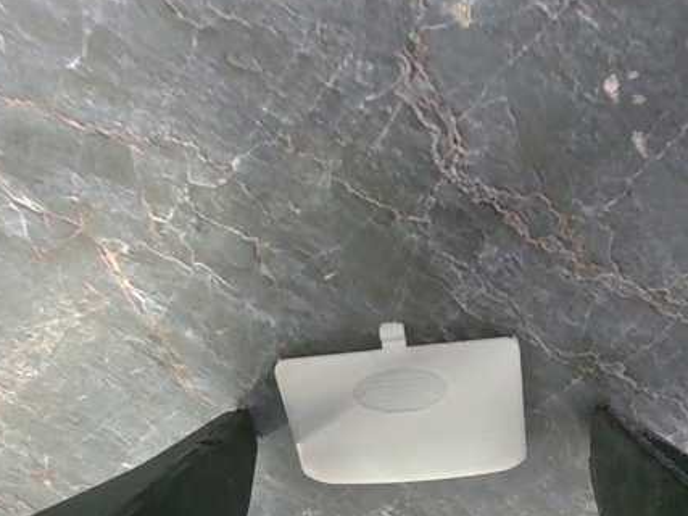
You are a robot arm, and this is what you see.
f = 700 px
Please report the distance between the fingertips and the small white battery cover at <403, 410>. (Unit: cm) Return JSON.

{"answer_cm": 0.8}

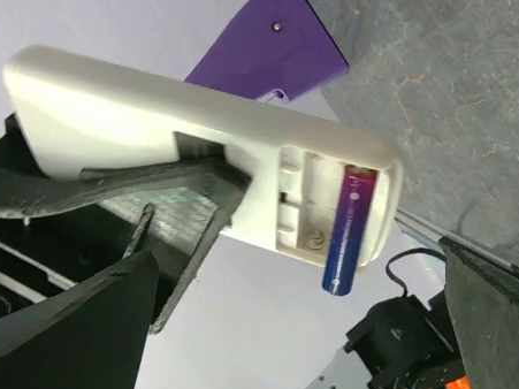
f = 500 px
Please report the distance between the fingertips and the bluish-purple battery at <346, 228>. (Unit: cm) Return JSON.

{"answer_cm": 1.8}

